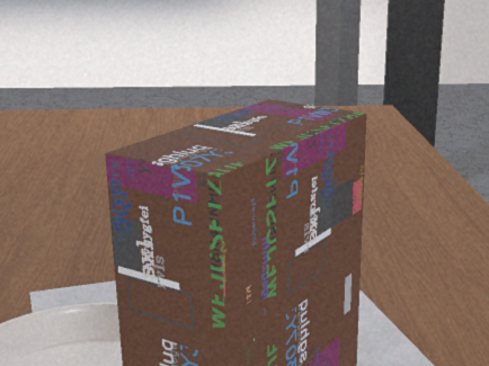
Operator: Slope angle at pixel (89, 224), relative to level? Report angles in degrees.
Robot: 0
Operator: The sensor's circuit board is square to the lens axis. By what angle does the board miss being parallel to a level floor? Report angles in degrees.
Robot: 72
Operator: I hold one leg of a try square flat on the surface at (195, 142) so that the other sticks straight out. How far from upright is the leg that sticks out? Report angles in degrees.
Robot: 0
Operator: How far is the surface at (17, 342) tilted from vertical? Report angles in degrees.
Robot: 55
